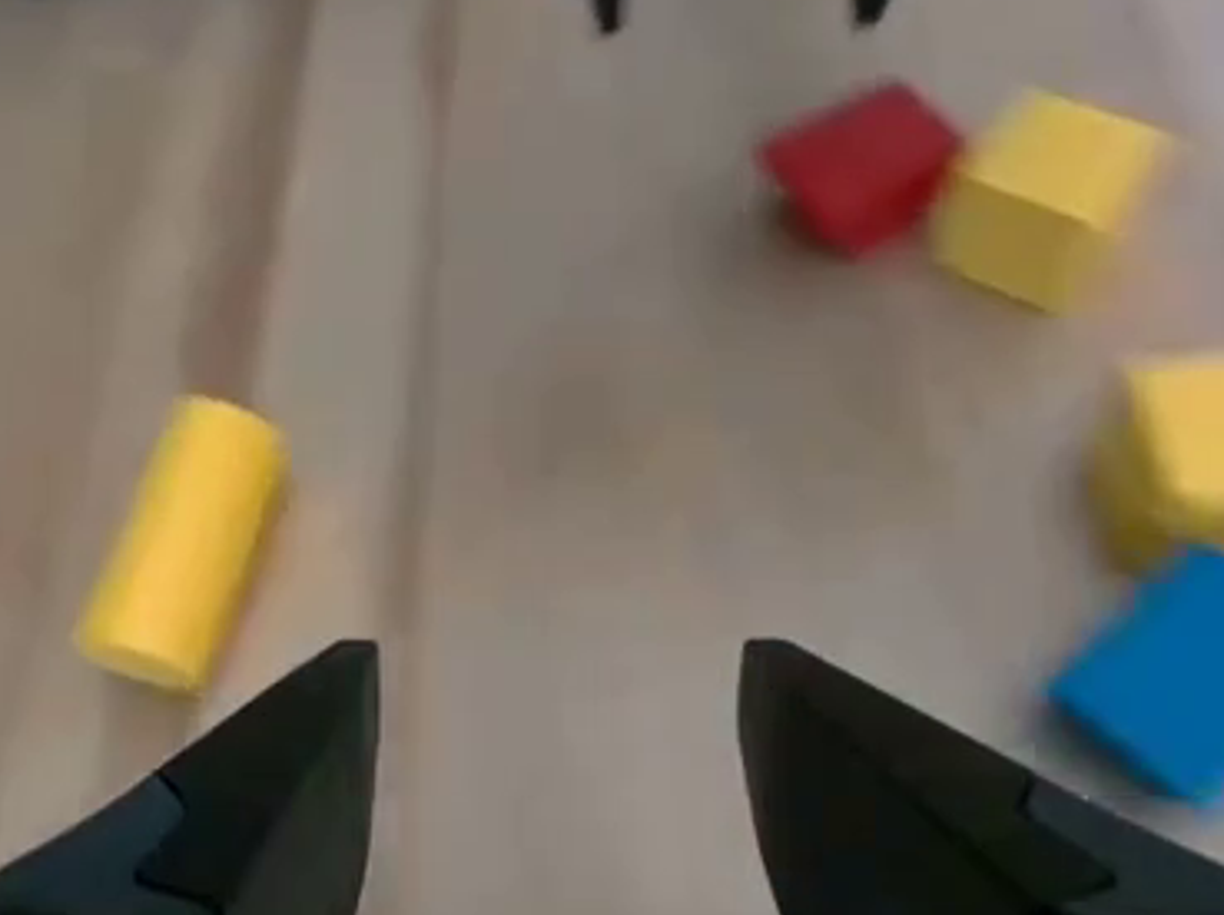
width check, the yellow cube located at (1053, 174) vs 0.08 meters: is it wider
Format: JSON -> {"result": false}
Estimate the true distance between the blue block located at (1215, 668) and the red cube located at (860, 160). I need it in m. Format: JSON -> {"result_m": 0.130}
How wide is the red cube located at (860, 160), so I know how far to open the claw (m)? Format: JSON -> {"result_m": 0.040}
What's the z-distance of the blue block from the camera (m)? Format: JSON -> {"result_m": 0.177}
